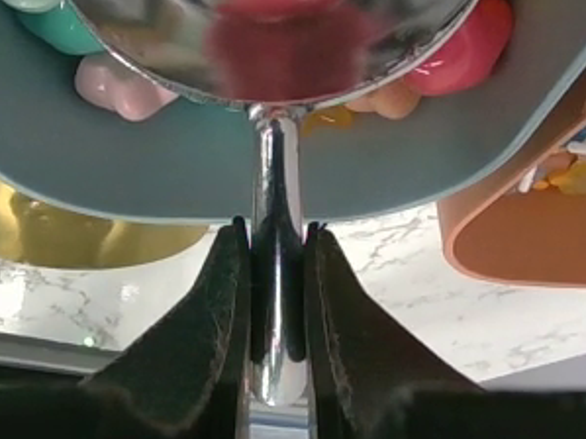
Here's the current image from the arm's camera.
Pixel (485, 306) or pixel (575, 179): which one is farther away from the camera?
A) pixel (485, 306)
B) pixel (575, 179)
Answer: A
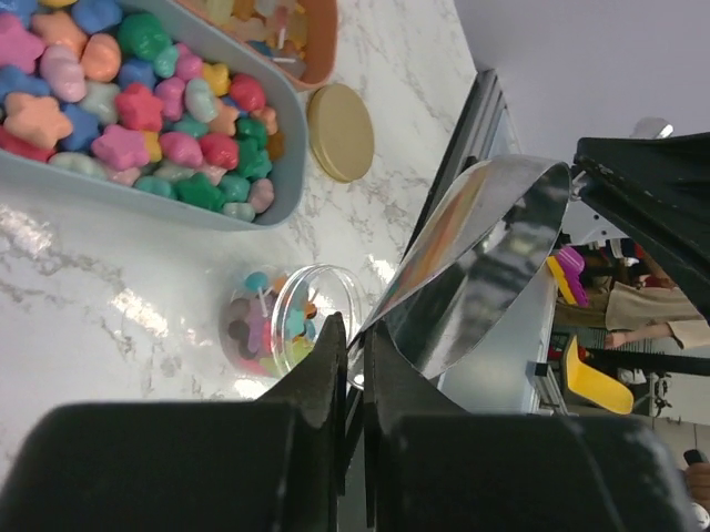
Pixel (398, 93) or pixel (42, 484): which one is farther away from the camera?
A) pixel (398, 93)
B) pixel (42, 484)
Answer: A
